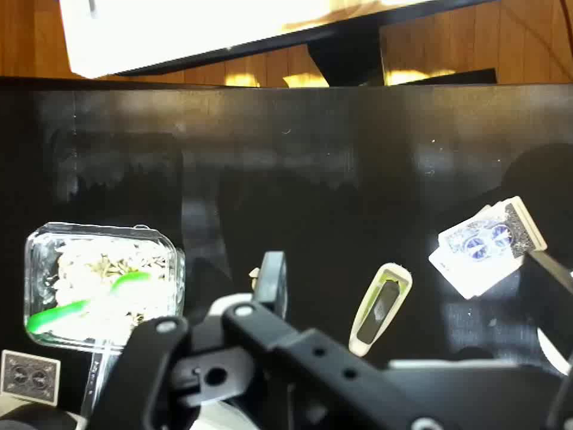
Input: Let me know the depth of point (524, 243).
Options: 3.9 in | 8.3 in | 17.6 in | 1.9 in
Output: 17.6 in
Input: Identify the one closer to the camera: point (360, 197) or point (77, 352).
Options: point (77, 352) | point (360, 197)
Output: point (360, 197)
Input: How far back from the lens is point (413, 275)?
Options: 19.1 in | 2.5 in | 4.9 in | 9.7 in
Output: 19.1 in
Input: Range to point (172, 184)?
Options: 22.2 in | 33.1 in | 49.6 in | 14.8 in
Output: 22.2 in
Input: How far does point (360, 197) sit from point (172, 184)?
Options: 13.7 in | 20.1 in | 9.4 in
Output: 9.4 in
Input: Range to point (310, 376)?
Options: 0.7 in | 3.3 in | 1.2 in | 2.0 in
Output: 3.3 in
Input: Could you estimate how far point (441, 369) is from the camera?
Options: 1.0 in | 2.0 in | 3.7 in | 0.5 in
Output: 3.7 in
